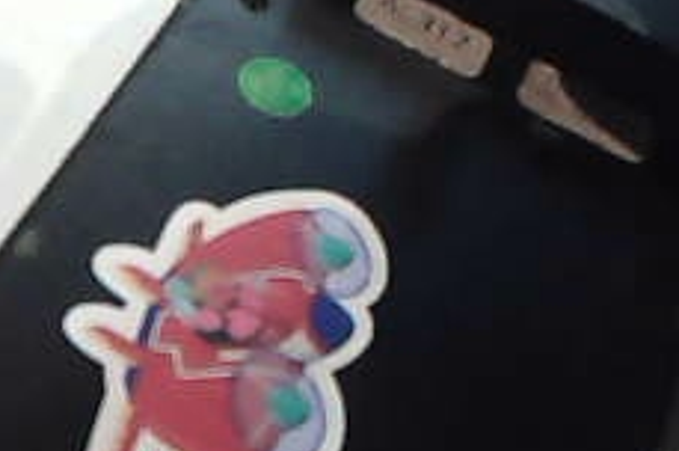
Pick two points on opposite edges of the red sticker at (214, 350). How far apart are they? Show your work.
Physical size ≈ 3.2 cm
Edges: (101, 365), (369, 330)
Apparent size = √((369 − 101)² + (365 − 330)²) = 270 px
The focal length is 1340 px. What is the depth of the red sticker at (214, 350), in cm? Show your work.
Depth = focal length × physical size ÷ apparent size = 1340 × 3.2 ÷ 270 = 15.9 cm
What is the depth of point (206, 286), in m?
0.155
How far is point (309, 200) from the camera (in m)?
0.166
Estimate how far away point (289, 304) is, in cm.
15.7
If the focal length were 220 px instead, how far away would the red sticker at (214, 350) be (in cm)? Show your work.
Depth = focal length × physical size ÷ apparent size = 220 × 3.2 ÷ 270 = 2.6 cm
